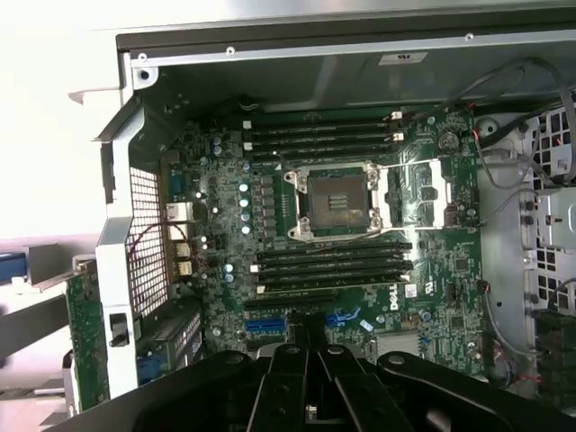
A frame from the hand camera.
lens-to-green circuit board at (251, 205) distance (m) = 0.350
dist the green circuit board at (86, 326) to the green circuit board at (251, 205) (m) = 0.180
